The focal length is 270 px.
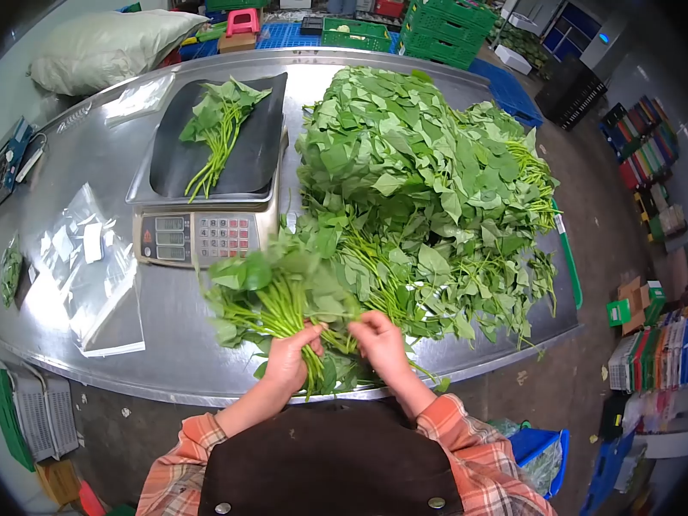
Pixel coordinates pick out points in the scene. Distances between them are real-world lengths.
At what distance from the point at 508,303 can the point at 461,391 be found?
0.780m

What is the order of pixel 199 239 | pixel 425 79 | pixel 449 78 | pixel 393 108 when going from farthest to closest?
pixel 449 78 → pixel 425 79 → pixel 199 239 → pixel 393 108

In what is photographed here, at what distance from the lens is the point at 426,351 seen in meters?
0.515

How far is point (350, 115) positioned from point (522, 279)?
53.8cm

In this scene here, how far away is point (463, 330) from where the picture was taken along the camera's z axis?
0.532 meters

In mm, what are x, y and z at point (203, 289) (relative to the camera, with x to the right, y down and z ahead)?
(-254, 57, 429)

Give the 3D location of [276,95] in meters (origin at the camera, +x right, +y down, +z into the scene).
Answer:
(-0.148, -0.363, 0.496)

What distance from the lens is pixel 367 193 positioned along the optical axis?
18.10 inches

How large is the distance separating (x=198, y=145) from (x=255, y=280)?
334 millimetres

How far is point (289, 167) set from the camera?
0.589 meters

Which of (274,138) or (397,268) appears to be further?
(397,268)

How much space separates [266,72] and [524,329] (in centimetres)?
111.9

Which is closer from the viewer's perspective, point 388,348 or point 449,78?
point 388,348

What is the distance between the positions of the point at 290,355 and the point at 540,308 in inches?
26.46

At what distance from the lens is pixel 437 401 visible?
1.060ft

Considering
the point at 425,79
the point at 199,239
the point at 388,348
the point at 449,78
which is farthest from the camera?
the point at 449,78

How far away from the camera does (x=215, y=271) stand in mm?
341

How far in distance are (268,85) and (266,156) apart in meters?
0.256

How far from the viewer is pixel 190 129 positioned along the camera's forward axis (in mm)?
428

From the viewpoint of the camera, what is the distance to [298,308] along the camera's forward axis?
38.6 cm

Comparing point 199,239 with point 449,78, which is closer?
point 199,239

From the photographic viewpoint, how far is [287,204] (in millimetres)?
568

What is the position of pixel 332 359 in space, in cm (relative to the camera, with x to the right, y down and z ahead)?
(-2.1, 18.2, 45.2)
